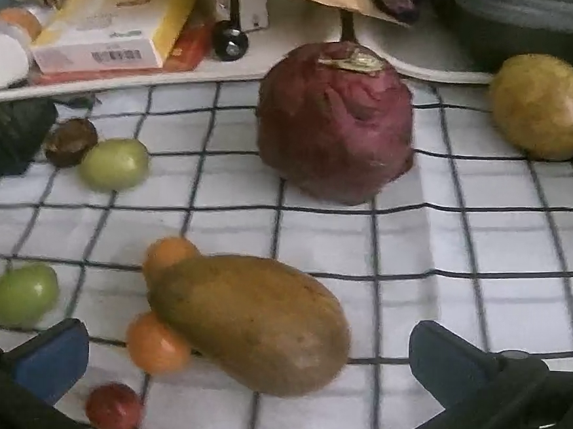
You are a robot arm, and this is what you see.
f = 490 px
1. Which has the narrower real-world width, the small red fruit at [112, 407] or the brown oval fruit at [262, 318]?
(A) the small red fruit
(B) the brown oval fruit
A
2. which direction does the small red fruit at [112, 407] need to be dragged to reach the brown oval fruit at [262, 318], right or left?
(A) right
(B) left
A
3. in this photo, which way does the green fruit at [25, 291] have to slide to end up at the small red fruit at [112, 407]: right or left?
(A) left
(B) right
B
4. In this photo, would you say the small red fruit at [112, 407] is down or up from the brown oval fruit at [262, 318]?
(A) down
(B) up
A
